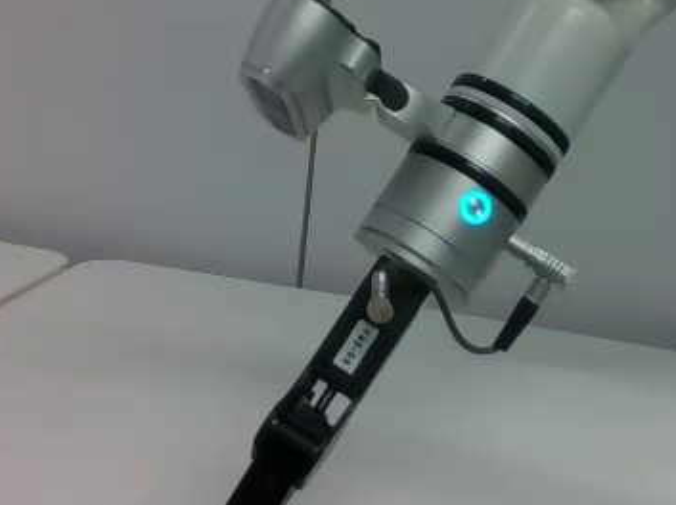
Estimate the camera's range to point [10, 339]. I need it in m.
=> Depth: 0.711 metres.
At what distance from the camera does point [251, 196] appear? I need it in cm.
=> Roughly 86.8 centimetres.
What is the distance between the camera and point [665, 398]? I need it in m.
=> Its depth is about 0.710 metres.
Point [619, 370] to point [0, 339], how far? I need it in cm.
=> About 38.2 centimetres, straight-line.
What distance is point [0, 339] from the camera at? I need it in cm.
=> About 70.9 centimetres.
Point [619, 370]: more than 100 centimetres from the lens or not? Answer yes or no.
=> no
